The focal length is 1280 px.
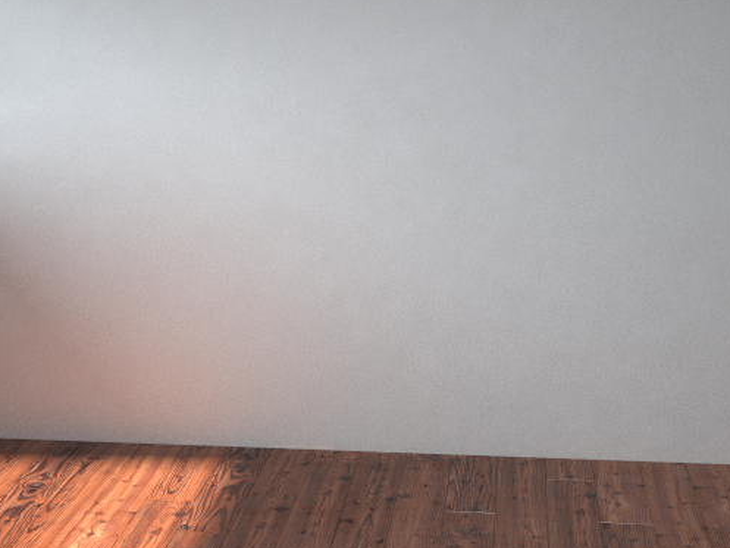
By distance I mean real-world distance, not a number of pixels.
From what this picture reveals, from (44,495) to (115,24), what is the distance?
1332 mm

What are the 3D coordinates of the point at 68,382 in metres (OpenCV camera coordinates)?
(-0.90, 0.32, 3.96)

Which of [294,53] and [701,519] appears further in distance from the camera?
[294,53]

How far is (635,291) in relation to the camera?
12.1ft

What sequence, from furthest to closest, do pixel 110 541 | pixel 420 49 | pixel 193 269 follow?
pixel 193 269, pixel 420 49, pixel 110 541

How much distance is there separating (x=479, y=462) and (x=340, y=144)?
39.4 inches

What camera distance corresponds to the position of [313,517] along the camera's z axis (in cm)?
345

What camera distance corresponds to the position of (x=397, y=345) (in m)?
3.81

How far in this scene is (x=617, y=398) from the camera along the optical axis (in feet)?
12.4

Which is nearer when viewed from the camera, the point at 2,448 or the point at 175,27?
the point at 175,27

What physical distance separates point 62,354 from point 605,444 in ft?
5.37

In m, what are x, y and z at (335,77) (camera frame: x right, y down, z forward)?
(-0.08, -0.56, 3.65)

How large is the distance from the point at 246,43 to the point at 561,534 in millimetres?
1588

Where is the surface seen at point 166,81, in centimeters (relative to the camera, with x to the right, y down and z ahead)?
(-58, -56, 371)

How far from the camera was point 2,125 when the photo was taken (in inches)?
150

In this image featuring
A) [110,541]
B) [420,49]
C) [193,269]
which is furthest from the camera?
[193,269]

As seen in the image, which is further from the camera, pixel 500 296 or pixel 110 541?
pixel 500 296

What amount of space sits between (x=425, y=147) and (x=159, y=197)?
803mm

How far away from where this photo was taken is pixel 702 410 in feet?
12.3

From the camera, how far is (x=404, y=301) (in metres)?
3.78

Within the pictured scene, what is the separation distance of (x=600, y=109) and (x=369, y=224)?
2.42 feet

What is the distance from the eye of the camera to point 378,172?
12.1 feet

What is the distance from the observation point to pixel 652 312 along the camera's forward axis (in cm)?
370
